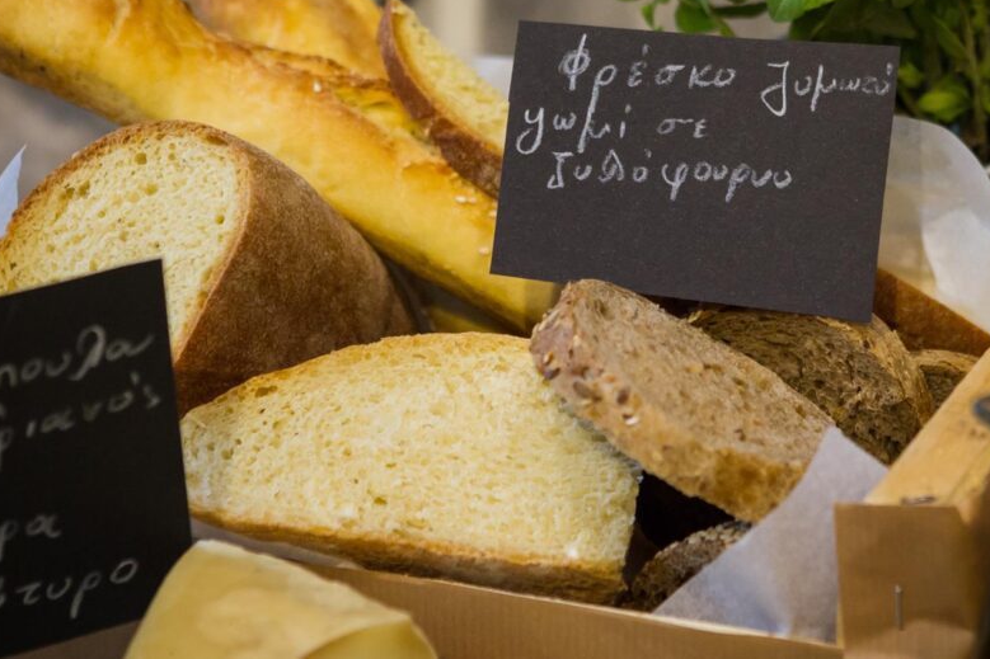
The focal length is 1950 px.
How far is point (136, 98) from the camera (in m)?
0.736
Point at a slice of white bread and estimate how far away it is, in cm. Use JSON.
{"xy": [421, 465], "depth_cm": 62.0}
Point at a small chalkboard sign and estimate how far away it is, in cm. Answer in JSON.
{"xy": [699, 166], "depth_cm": 64.2}
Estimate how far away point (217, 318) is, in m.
0.645
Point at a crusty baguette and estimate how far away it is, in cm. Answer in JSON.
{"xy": [192, 78], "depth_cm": 73.7}
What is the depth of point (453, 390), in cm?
64.6
